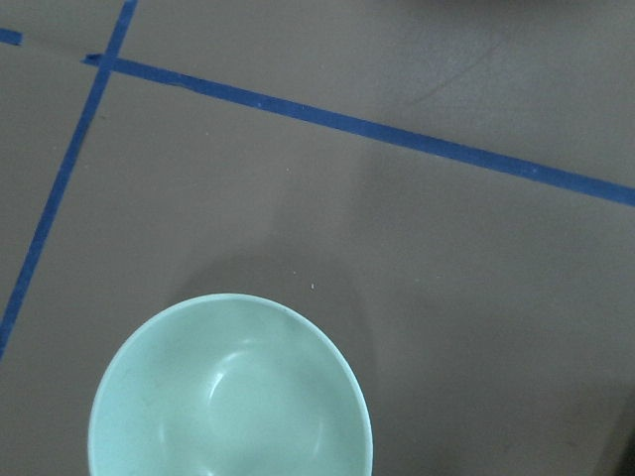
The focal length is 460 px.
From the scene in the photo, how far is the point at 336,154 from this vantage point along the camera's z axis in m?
0.306

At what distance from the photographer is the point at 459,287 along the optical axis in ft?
0.939

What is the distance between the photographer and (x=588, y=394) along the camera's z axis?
26.9 cm

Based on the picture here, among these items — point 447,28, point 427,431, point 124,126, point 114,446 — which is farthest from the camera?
point 124,126

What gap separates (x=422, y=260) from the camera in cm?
29.1

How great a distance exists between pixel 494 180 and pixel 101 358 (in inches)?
11.21

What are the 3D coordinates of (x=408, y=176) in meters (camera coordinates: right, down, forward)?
(0.059, -0.039, 0.298)

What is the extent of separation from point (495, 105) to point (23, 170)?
1.097ft

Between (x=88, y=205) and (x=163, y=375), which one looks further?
(x=88, y=205)

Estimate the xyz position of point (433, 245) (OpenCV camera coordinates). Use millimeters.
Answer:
(73, 6, 291)

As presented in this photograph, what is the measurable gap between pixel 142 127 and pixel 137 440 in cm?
20.6

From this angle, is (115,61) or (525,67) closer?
(525,67)

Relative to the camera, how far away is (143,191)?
320mm

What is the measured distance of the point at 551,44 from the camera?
0.296m

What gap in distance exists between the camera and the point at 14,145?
337mm

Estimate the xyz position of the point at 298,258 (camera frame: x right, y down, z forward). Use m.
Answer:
(-0.013, 0.014, 0.301)

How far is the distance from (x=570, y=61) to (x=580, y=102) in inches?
1.10

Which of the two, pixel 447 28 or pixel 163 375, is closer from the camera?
pixel 163 375

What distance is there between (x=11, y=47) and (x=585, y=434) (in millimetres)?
477

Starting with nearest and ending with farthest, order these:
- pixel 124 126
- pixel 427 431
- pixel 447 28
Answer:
pixel 427 431, pixel 447 28, pixel 124 126

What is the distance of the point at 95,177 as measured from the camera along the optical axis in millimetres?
326

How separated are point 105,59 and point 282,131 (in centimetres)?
14.5

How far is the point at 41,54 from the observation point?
34.3 centimetres
